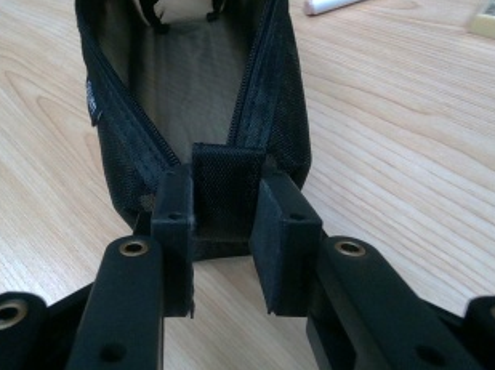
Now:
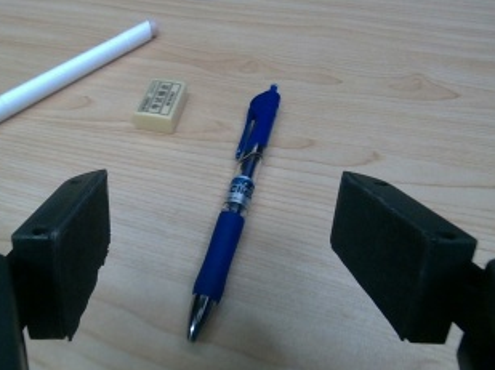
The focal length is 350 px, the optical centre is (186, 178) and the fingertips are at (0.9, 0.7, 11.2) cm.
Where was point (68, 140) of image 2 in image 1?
[398, 31]
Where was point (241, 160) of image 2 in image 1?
out of view
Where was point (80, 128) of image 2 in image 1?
[410, 24]
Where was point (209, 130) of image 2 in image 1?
out of view
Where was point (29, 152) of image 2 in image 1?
[363, 34]
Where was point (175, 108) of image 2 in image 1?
out of view
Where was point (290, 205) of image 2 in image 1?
out of view
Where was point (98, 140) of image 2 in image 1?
[428, 35]
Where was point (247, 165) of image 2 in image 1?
out of view
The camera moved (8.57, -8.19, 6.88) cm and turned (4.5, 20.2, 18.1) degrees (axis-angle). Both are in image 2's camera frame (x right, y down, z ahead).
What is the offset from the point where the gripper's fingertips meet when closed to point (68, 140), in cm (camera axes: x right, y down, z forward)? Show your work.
In image 1: (398, 31)
Lens distortion: small
Corrected for the turn = (398, 31) rotated by (-4.5, -20.2, -18.1) degrees = (210, 44)
Disparity in x = 210 − 68 = 142 px
Pixels from centre = 210 − 186 = 24 px
Depth = (focal length × move right − pixels from centre × move ahead) / disparity = (350 × 8.57 − 24 × 6.88) / 142 = (2999.5 − 165.12) / 142 = 2834.38 / 142 = 20.0 cm
Right of the camera = (x − centre x) × depth / focal length = (68 − 186) × 20.0 / 350 = -6.7 cm
Down from the camera = (y − centre y) × depth / focal length = (140 − 178) × 20.0 / 350 = -2.2 cm
From the fingertips = (right, down, depth) − fingertips = (-6.7, -2.2, 20.0) − (0.9, 0.7, 11.2) = (-7.6, -2.9, 8.8) cm
Would the fingertips close on that exact spot? no
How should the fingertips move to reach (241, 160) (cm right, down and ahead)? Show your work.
In image 1: out of view, so can't triangulate
Estimated depth ≈ 17.4 cm
Right of the camera = (x − centre x) × depth / focal length = (241 − 186) × 17.4 / 350 = 2.7 cm
Down from the camera = (y − centre y) × depth / focal length = (160 − 178) × 17.4 / 350 = -0.9 cm
From the fingertips = (right, down, depth) − fingertips = (2.7, -0.9, 17.4) − (0.9, 0.7, 11.2) = (1.8, -1.6, 6.2) cm
Would the fingertips close on that exact spot? no
